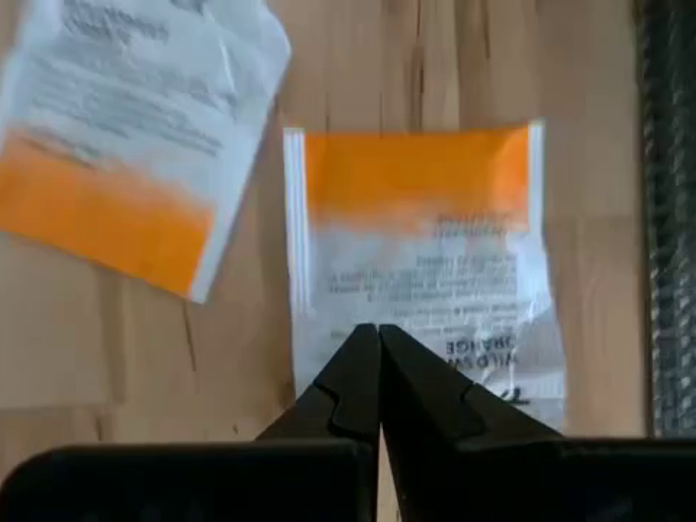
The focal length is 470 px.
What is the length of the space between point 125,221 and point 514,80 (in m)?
0.104

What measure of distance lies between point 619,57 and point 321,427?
0.392ft

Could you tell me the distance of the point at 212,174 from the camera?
11.6 centimetres

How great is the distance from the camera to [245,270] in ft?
0.392

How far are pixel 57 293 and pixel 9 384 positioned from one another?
2.7 centimetres

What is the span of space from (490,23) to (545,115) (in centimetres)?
2.7

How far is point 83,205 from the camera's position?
0.114 m

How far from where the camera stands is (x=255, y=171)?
0.389ft

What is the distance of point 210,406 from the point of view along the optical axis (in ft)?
0.393

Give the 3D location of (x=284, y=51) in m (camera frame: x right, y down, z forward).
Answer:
(-0.016, -0.052, 0.117)

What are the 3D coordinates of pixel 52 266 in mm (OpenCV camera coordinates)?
(-75, 1, 118)

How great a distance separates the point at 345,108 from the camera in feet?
0.392

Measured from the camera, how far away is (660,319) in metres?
0.123

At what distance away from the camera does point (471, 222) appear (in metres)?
0.118
